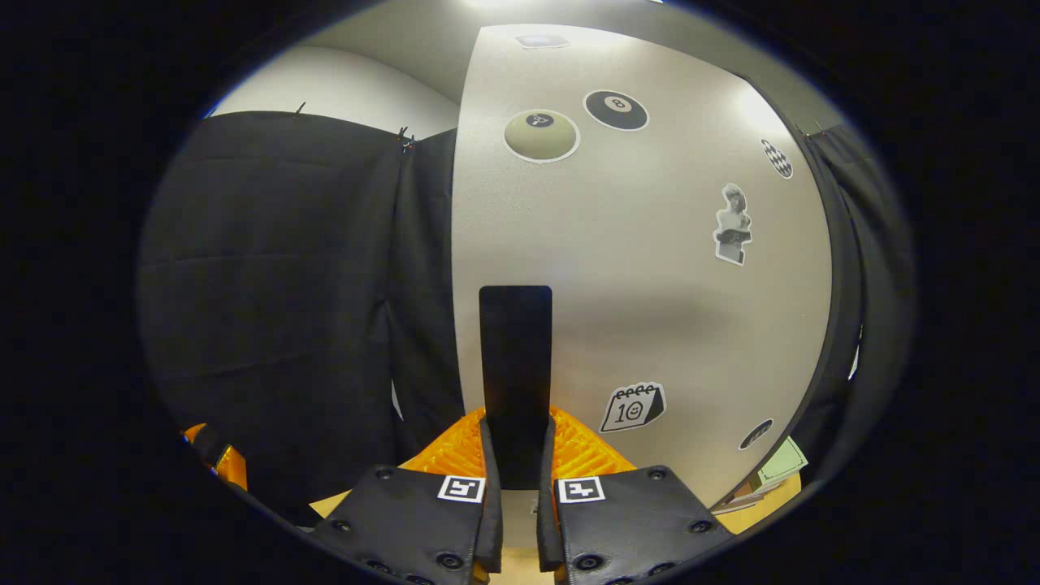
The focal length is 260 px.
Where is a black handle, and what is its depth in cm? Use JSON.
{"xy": [515, 382], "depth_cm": 11.7}
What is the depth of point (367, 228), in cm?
63.4
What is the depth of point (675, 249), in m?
0.143
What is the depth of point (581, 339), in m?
0.151
